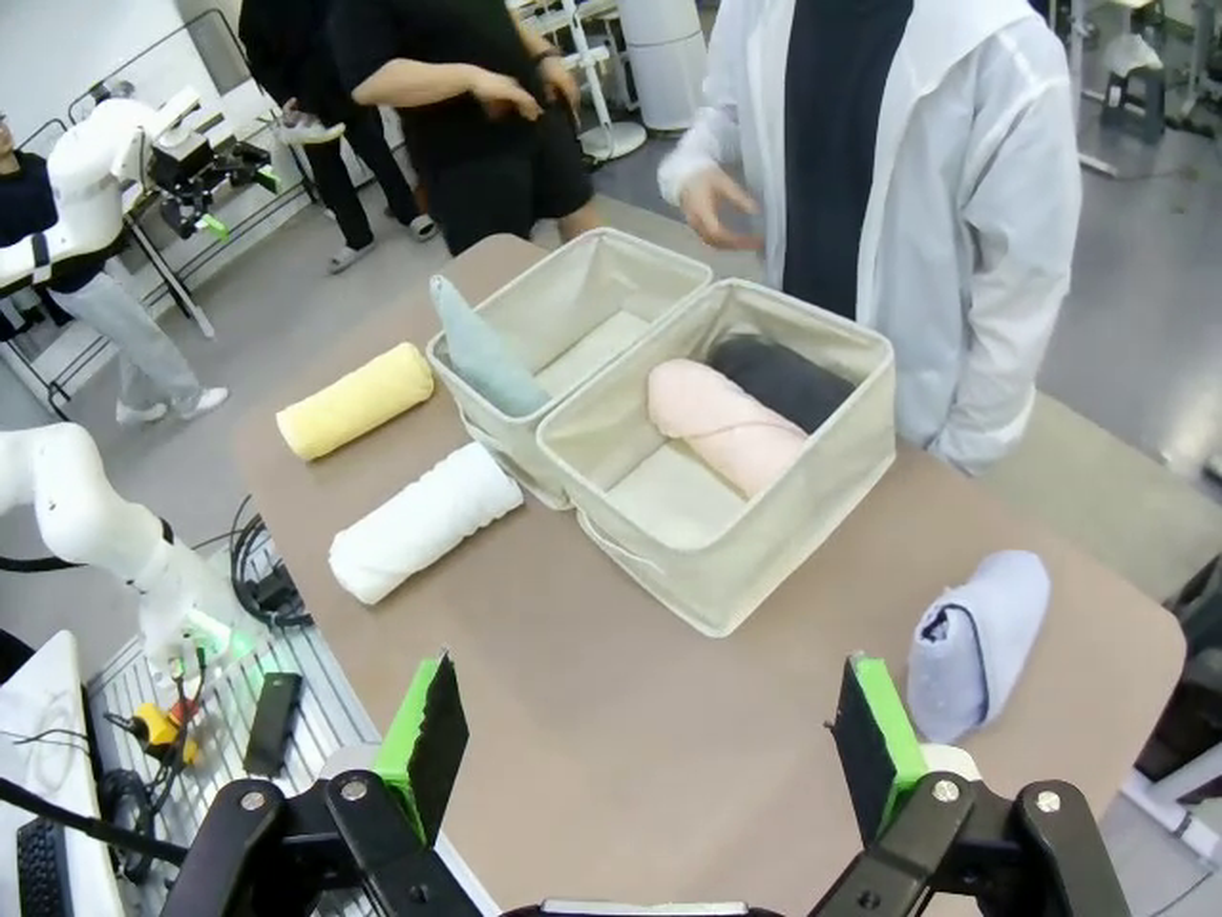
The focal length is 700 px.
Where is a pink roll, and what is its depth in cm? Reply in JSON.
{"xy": [745, 440], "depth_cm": 64.2}
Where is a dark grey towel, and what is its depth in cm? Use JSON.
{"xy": [778, 377], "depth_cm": 68.5}
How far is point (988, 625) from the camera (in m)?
0.40
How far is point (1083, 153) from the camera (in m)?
2.41
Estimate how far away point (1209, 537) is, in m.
1.35
